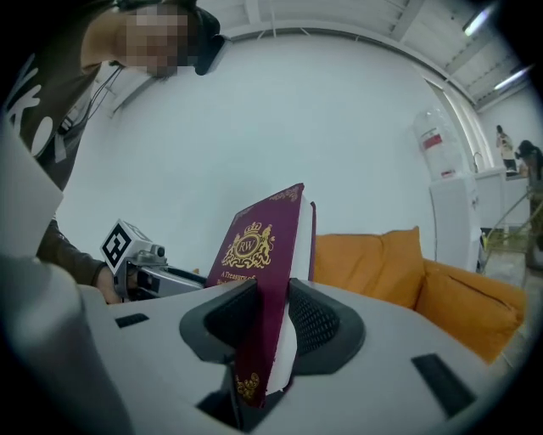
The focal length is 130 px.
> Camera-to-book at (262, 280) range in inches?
4.5 inches
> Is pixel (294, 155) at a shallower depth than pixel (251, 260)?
no
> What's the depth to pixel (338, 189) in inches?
23.7 inches
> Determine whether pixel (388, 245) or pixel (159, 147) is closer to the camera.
pixel (388, 245)
